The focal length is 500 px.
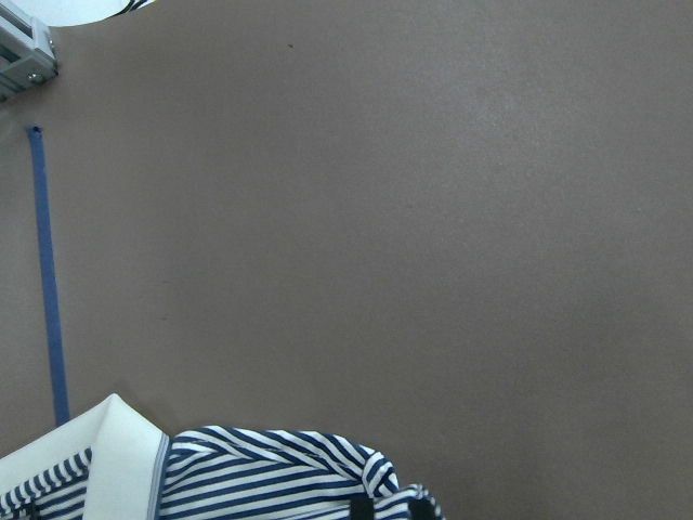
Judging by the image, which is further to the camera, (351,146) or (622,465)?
(351,146)

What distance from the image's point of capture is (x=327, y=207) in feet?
0.898

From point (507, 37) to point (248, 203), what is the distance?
0.553ft

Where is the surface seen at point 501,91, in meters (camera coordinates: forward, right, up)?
(0.264, 0.081, 0.088)

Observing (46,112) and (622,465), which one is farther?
(46,112)

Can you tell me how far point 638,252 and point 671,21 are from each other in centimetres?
12.2

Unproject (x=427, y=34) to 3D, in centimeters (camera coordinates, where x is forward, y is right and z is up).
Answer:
(28.3, 4.5, 12.7)

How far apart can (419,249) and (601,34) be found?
0.479 ft

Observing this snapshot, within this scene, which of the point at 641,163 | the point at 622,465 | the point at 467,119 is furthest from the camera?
the point at 467,119

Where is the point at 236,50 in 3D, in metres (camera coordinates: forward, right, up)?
(0.313, -0.070, 0.130)

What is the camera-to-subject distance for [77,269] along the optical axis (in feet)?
0.998

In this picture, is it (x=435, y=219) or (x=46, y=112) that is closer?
(x=435, y=219)

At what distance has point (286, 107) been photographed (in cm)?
29.5

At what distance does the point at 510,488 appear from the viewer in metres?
0.223

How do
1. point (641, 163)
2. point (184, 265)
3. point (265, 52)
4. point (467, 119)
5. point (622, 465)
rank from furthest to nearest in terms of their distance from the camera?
1. point (265, 52)
2. point (184, 265)
3. point (467, 119)
4. point (641, 163)
5. point (622, 465)

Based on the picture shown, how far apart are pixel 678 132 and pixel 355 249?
0.542ft

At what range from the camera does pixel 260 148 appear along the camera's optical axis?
29.3 cm

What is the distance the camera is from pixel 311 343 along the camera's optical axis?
259mm

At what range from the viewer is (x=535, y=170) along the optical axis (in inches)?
9.88

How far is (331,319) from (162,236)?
0.116 meters

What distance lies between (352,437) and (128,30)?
0.983ft

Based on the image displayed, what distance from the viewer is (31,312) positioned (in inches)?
12.01

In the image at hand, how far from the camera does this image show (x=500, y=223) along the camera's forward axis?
0.249 m
